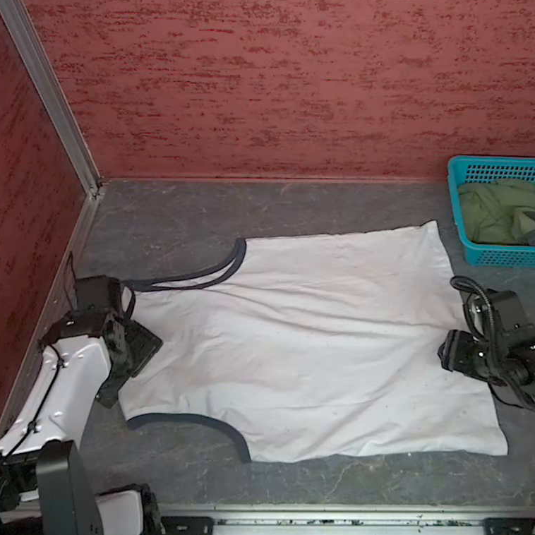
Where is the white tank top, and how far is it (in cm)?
(324, 346), 96.2 cm
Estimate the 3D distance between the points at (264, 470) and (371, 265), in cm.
45.7
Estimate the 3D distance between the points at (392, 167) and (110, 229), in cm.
67.3
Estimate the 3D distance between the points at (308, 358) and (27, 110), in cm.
73.1
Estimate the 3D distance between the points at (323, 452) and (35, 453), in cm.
49.3
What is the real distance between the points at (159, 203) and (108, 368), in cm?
64.7
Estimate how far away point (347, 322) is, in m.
1.000
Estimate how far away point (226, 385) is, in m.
0.885
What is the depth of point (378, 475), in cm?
82.5
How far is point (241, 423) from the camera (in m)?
0.858
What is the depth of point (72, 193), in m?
1.206
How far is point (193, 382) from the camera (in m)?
0.895
